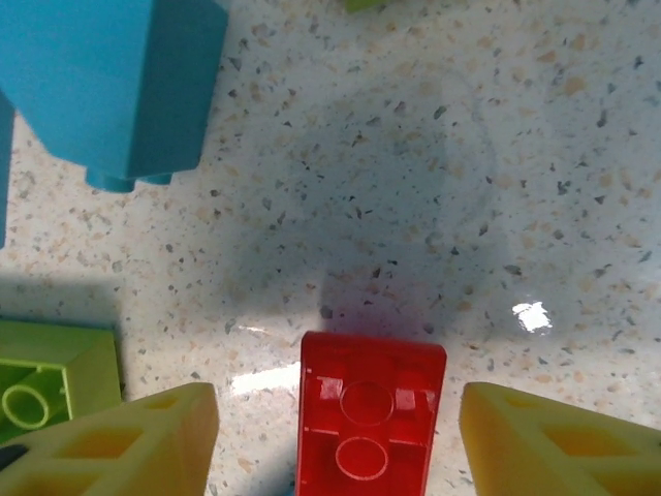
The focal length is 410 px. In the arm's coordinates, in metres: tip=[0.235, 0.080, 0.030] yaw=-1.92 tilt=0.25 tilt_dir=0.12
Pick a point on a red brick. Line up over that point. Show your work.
Red brick: at (372, 413)
Going straight down, the gripper lands at: (339, 395)
Gap right in the image ≈ 0.008 m
Gap up in the image ≈ -0.004 m
Image right, in the arm's axes = (cos(yaw), sin(yaw)) = (cos(-1.92), sin(-1.92)) = (-0.342, -0.940)
Image up, in the arm's axes = (-sin(yaw), cos(yaw)) = (0.940, -0.342)
Move = gap right × image right + gap up × image up = 0.008 × (-0.342, -0.940) + (-0.004) × (0.940, -0.342) = (-0.006, -0.006) m
Goal = tip + move = (0.235, 0.080) + (-0.006, -0.006) = (0.229, 0.074) m
Length of the move = √((-0.006)² + (-0.006)²) = 0.008 m
Lined up before moving (within 0.02 m)? 0.008 < 0.02, so yes
